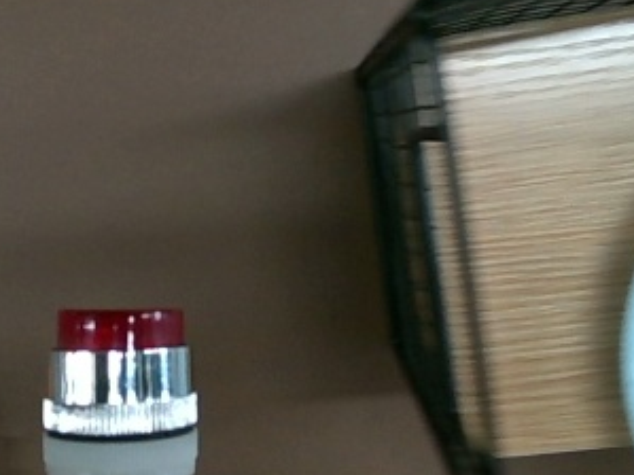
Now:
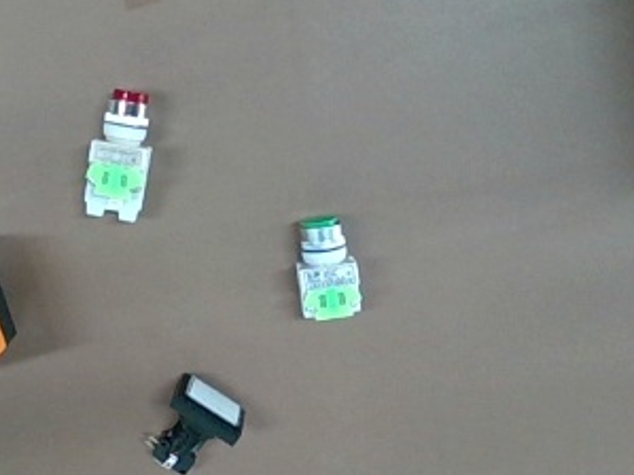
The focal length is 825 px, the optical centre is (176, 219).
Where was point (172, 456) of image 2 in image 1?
out of view
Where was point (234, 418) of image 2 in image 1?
out of view
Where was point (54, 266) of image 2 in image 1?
out of view
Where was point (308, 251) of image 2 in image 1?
out of view
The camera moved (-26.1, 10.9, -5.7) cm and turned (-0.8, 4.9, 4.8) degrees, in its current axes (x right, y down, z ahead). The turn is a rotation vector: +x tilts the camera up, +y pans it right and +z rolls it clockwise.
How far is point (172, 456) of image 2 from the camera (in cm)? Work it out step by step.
In image 1: out of view, so can't triangulate
Estimated depth ~ 55.3 cm
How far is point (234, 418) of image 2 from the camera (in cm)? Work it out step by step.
In image 1: out of view, so can't triangulate
Estimated depth ~ 53.8 cm
